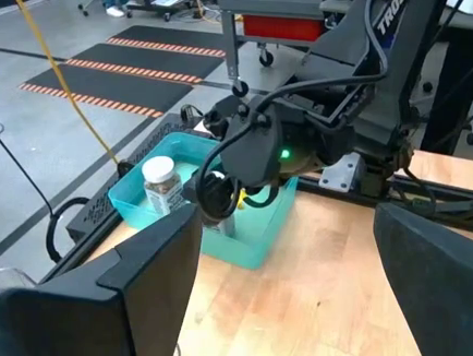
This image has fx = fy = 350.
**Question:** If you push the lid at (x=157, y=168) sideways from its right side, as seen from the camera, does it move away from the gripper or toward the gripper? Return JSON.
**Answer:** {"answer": "away from the gripper"}

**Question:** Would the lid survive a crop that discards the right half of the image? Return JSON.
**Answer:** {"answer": "yes"}

